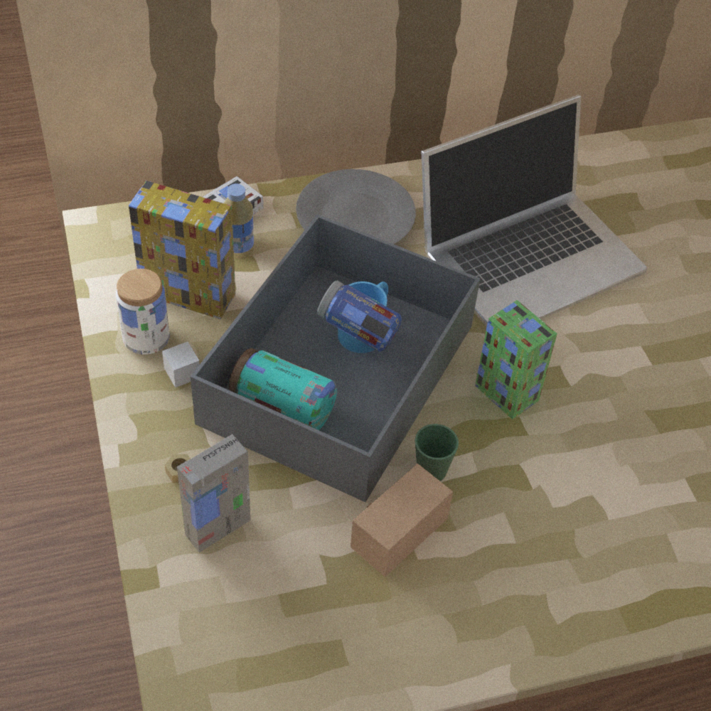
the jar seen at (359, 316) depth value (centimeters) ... 184
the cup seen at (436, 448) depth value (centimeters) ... 184
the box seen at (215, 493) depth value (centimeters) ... 165
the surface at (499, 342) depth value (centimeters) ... 183
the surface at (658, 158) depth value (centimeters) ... 233
